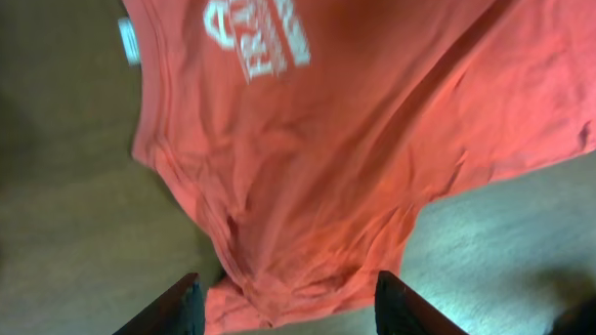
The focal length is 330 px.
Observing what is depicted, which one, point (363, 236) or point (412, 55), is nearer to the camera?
point (363, 236)

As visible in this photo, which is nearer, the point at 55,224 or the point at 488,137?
the point at 55,224

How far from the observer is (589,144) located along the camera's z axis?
1.349 feet

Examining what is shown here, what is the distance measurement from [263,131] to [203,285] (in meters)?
0.14

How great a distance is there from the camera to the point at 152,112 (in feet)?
0.93

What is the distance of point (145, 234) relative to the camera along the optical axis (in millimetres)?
275

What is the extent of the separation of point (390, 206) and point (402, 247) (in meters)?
0.04

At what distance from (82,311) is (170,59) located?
0.22m

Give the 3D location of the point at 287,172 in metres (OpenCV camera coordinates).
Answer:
(-0.010, 0.005, 0.299)

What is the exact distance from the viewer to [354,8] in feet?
1.13

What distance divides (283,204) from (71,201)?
17.2cm

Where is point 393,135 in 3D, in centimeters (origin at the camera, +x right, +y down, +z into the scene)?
(9.6, -3.2, 33.6)

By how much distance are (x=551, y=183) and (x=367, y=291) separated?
0.26 meters

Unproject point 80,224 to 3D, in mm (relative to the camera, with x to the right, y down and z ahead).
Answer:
(-176, 46, 263)

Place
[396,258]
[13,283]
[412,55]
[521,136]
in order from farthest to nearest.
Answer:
[521,136]
[412,55]
[396,258]
[13,283]

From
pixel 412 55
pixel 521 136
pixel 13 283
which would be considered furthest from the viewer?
pixel 521 136

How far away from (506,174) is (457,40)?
0.527ft

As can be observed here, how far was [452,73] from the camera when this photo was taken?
1.205ft

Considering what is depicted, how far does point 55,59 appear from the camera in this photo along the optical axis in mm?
269

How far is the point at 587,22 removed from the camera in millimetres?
428

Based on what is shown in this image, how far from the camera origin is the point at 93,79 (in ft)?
0.90

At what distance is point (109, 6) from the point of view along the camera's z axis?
28.4 centimetres
